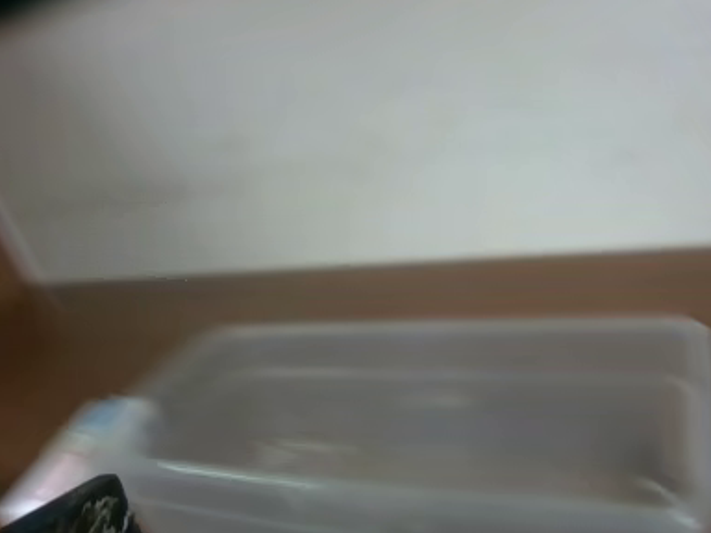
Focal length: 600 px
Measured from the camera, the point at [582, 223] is 603 mm away.
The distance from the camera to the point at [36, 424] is 593 mm.
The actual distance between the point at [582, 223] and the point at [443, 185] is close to 154 mm.
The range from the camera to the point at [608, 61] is 530 mm.
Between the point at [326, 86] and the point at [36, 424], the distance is 446 mm.
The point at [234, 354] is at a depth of 423 mm.
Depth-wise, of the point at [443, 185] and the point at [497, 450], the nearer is the point at [497, 450].
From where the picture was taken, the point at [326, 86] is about 669 mm away.
